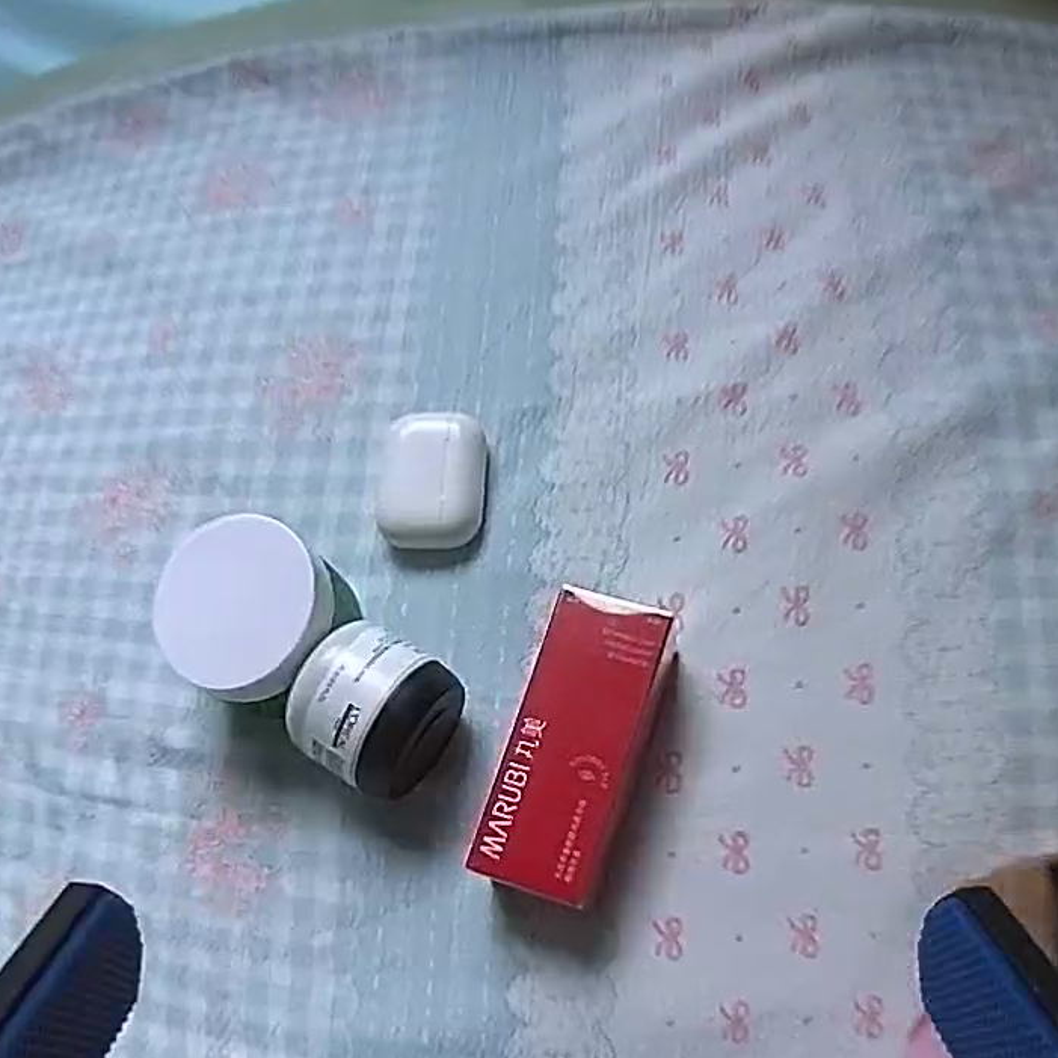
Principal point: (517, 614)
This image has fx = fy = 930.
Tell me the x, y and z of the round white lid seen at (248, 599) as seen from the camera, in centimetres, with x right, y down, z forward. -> -10.1, -1.3, 33.2
